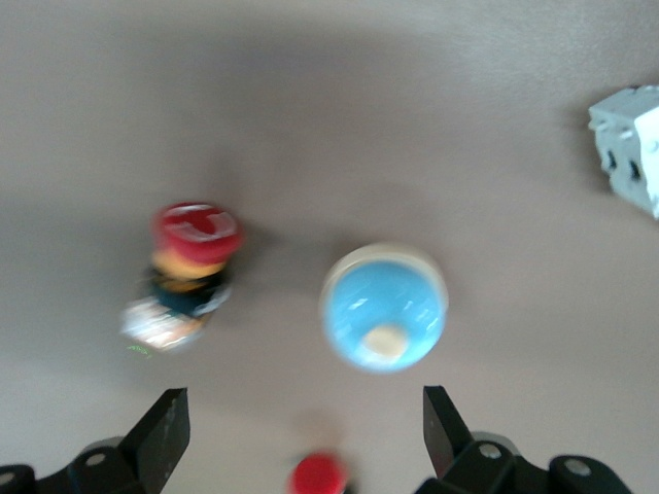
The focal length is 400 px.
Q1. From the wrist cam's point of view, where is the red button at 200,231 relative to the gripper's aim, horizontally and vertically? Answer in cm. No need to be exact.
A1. left: 5cm, up: 6cm

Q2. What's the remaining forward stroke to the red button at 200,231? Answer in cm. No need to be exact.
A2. 3cm

